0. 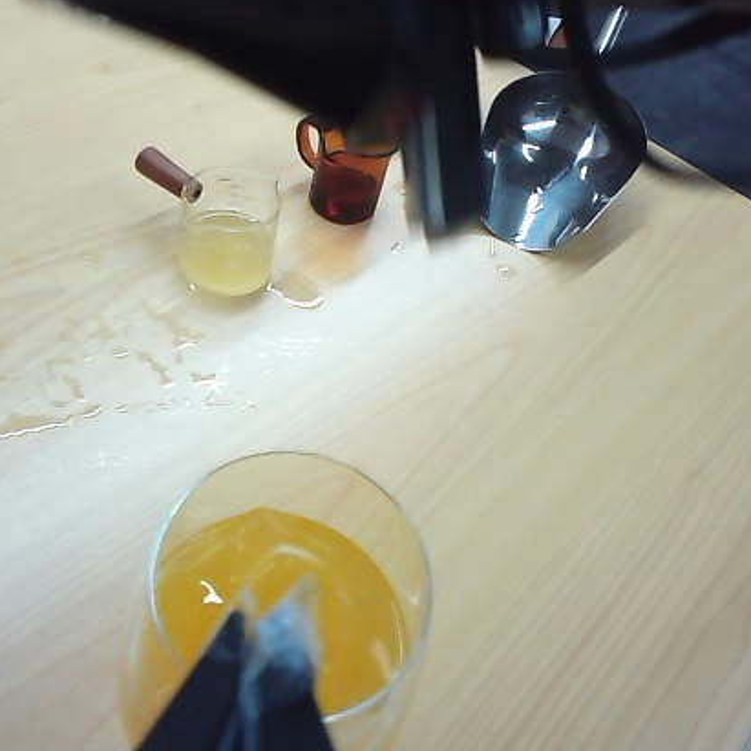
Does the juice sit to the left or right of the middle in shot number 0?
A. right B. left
B
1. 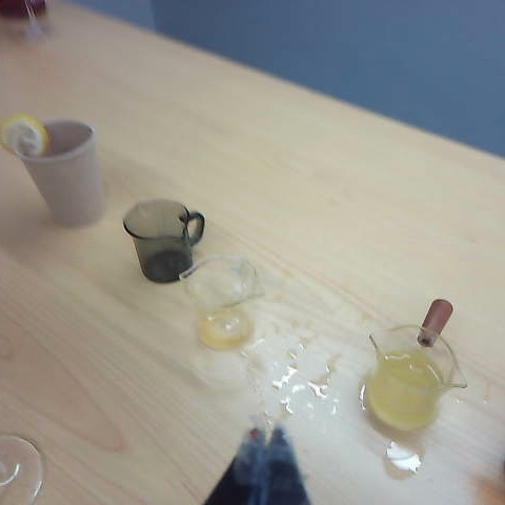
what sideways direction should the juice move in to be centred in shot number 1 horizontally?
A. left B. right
A
